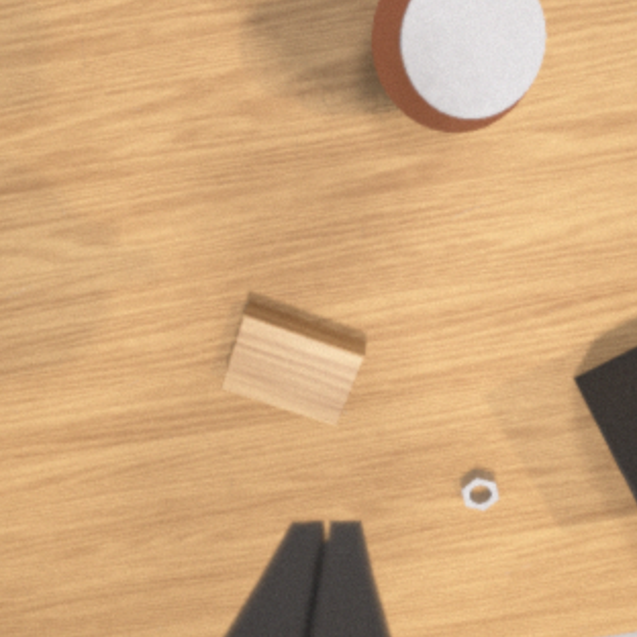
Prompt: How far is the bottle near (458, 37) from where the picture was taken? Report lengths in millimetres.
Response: about 149 millimetres

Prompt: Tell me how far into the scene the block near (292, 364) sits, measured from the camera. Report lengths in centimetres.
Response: about 29 centimetres

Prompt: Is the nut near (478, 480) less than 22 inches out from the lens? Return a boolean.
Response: true

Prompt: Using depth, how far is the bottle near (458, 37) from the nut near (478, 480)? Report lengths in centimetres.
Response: about 21 centimetres

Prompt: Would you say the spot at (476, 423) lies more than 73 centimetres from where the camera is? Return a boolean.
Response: false

